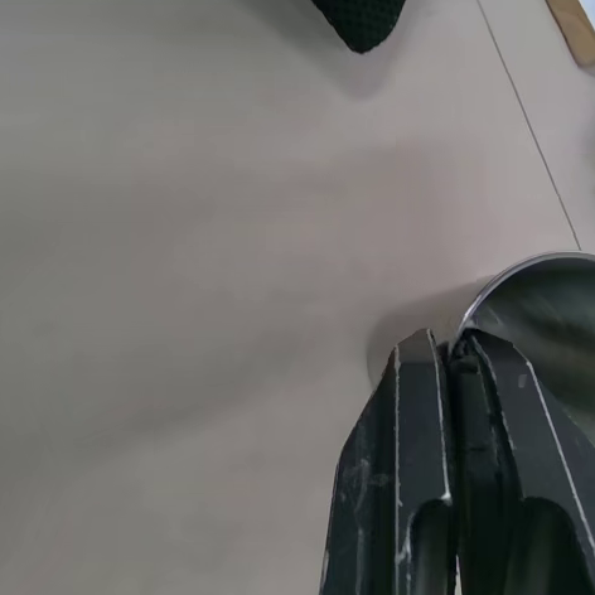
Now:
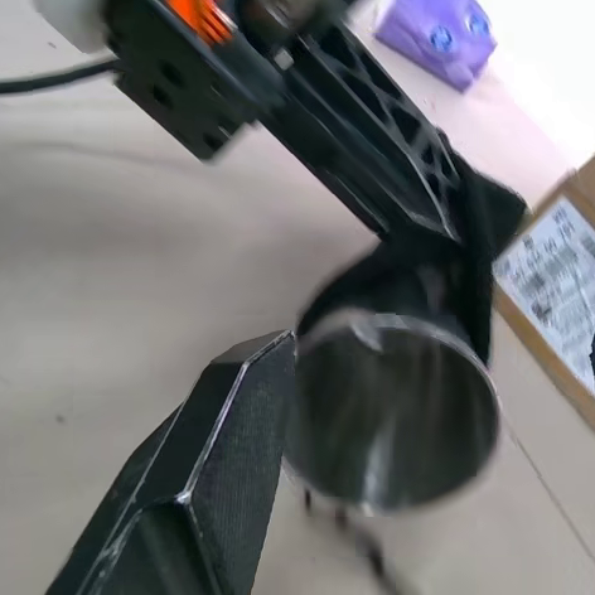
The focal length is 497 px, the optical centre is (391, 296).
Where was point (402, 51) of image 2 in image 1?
out of view
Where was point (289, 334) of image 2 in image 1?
on the gripper
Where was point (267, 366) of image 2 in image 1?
on the gripper
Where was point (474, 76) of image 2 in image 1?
out of view
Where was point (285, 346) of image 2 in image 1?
on the gripper
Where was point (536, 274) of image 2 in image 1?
out of view
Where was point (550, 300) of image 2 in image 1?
out of view
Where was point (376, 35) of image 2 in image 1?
out of view
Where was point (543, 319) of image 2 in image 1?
out of view
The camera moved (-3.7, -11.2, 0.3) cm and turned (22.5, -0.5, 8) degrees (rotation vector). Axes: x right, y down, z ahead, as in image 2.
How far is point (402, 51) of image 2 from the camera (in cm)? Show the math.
In image 1: out of view, so can't triangulate
Depth: about 48.9 cm
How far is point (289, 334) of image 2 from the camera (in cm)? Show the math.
In image 1: it moves with the camera, so can't triangulate
Depth: about 9.5 cm
